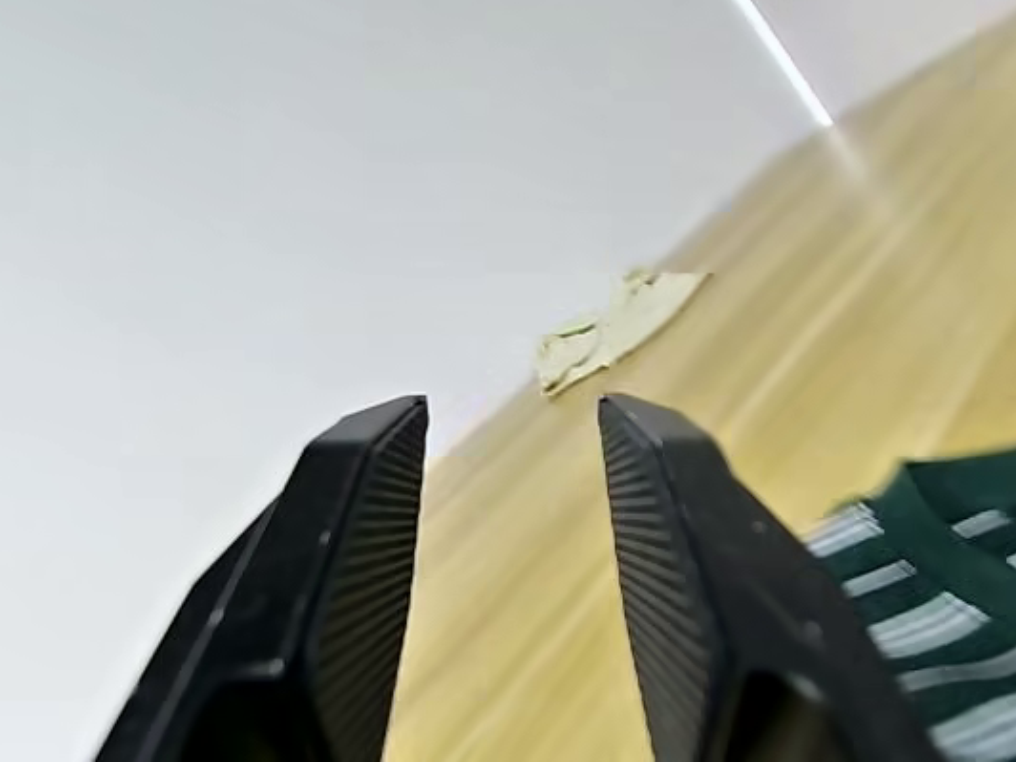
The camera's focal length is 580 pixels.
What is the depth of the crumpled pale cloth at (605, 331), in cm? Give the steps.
Physical size ≈ 22.2 cm
Endpoints: (538, 382), (682, 273)
Size in the image = √((682 - 538)² + (382 - 273)²) = 181 px
Depth = focal length × physical size / size in the image = 580 × 22.2 / 181 = 71.1 cm
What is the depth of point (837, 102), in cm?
88.1
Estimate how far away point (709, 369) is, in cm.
45.0
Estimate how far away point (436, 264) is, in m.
0.694
